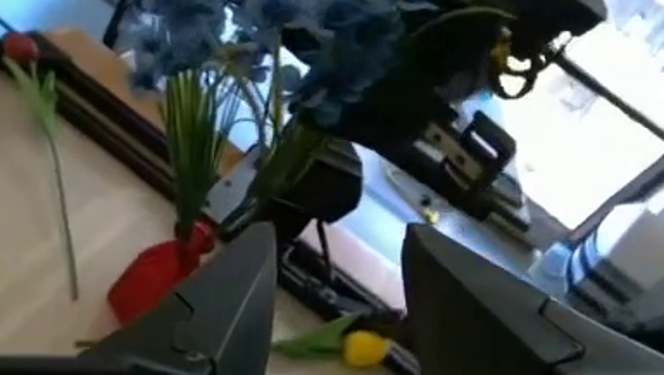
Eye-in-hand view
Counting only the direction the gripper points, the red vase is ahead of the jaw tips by 31.6 cm.
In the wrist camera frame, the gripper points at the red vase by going down.
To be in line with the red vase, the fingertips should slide 10.1 cm left.
